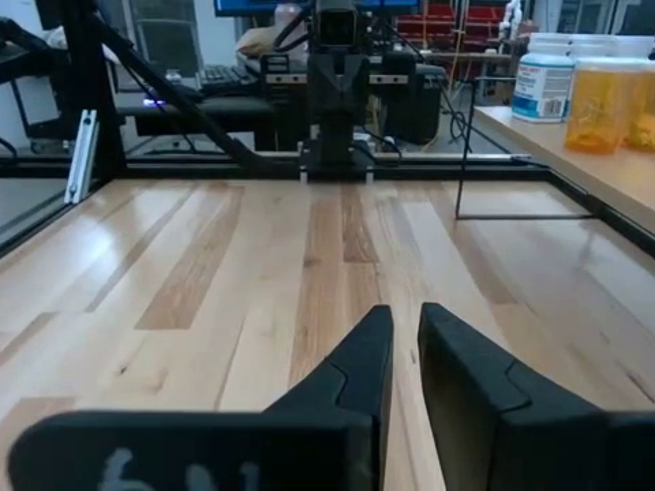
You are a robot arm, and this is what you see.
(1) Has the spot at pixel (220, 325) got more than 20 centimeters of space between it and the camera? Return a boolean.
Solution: true
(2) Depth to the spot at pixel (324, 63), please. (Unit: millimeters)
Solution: 521 millimeters
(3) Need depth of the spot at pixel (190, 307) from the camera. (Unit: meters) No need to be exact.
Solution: 0.41 meters
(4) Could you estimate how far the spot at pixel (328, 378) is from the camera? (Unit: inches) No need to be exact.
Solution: 3 inches
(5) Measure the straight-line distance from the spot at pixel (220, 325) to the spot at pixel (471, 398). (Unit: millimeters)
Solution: 341 millimeters
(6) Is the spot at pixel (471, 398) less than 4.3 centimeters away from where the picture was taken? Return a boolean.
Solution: false
